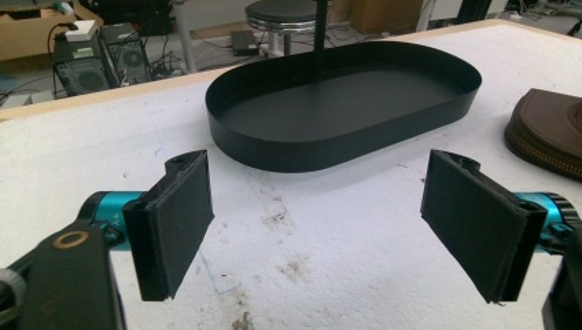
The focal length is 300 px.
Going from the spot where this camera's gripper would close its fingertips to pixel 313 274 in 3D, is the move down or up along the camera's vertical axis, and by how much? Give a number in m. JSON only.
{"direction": "down", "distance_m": 0.055}

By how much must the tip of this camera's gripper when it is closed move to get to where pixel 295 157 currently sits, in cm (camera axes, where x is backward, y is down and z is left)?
(-11.2, -1.3, 0.6)

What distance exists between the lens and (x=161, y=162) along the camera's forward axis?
0.795 ft

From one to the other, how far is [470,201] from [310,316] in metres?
0.106

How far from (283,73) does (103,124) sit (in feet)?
0.628

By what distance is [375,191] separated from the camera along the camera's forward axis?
0.221 meters

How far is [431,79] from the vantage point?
364 millimetres

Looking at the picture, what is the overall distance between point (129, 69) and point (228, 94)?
134.6cm

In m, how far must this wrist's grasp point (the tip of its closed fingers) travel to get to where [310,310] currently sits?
0.080

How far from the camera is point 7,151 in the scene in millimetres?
251

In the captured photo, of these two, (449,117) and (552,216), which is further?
(449,117)

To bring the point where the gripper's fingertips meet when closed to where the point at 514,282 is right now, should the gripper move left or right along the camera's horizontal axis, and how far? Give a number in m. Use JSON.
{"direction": "right", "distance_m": 0.044}

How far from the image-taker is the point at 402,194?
220 millimetres

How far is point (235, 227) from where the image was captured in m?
0.195

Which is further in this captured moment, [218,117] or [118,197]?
[218,117]

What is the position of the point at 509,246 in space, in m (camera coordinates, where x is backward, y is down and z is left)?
(-0.068, 0.019, -0.050)

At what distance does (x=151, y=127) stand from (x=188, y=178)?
0.227m

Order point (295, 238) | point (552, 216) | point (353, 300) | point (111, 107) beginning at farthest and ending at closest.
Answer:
point (111, 107), point (295, 238), point (353, 300), point (552, 216)

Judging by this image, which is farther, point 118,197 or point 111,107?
point 111,107

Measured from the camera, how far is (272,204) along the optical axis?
21.0 centimetres

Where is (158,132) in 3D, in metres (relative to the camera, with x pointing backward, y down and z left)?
(-0.275, -0.030, 0.123)

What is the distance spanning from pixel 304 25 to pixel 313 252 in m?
1.007

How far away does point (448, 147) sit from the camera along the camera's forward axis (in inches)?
10.41

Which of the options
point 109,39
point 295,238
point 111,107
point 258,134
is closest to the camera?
point 295,238

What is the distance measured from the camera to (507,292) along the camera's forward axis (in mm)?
72

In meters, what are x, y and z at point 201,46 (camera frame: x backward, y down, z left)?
(-2.244, -0.899, 0.682)
